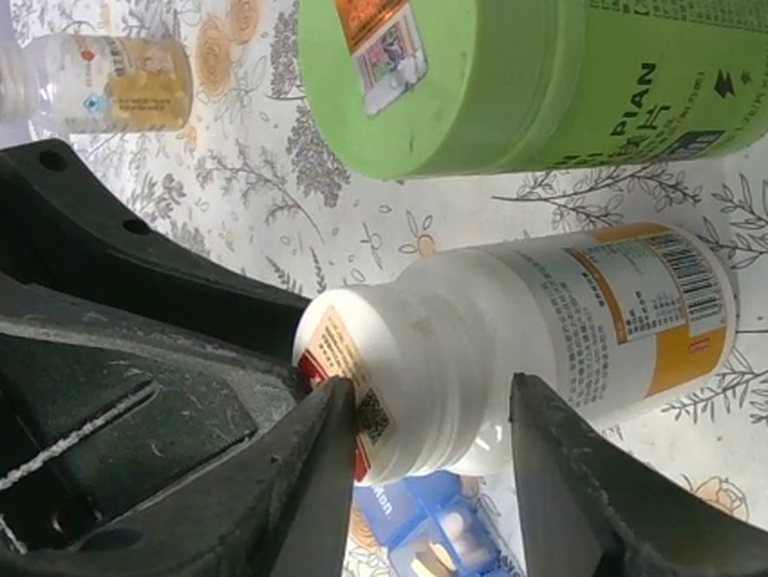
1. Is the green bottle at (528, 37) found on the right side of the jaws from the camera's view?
yes
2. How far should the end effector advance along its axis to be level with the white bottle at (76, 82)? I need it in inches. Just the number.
9.8
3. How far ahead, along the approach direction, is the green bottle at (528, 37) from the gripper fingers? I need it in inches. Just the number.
1.0
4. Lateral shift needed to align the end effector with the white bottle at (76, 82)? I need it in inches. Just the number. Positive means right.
-7.1
